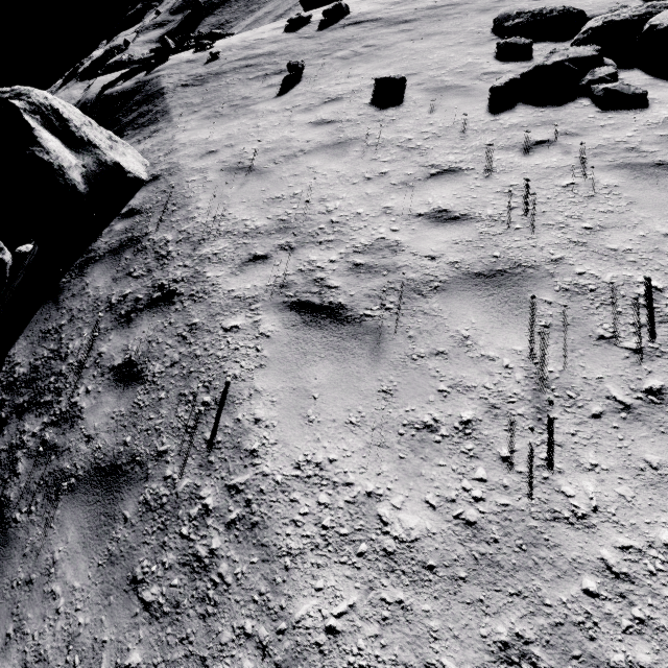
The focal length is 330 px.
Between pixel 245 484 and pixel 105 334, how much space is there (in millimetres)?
3247

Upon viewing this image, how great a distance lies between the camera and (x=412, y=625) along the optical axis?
6.28ft

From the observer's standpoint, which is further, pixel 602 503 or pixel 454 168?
pixel 454 168

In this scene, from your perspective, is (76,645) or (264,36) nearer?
(76,645)

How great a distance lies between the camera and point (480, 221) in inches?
152

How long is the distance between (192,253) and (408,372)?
3.52m

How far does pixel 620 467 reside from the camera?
2207mm

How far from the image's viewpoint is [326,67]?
9148 millimetres

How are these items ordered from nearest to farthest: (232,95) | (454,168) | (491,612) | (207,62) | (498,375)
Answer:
(491,612)
(498,375)
(454,168)
(232,95)
(207,62)

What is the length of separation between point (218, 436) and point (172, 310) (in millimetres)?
1975

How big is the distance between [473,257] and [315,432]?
2421 mm

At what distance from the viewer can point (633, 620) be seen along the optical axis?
5.85 feet

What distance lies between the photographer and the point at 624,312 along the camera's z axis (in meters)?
2.85

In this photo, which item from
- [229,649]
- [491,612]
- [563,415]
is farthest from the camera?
[563,415]

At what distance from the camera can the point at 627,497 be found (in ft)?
6.90

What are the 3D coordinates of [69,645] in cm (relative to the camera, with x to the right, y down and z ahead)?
(-200, 236, 253)

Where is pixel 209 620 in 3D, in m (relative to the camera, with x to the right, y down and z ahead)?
(-0.83, 1.90, 2.22)

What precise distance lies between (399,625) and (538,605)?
787 millimetres

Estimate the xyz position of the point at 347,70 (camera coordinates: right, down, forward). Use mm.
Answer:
(334, -6750, 8555)

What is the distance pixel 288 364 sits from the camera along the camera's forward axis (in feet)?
10.2

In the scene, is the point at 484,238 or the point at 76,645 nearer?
the point at 76,645

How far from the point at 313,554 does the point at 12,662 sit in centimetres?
272

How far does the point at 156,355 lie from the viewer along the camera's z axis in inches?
150
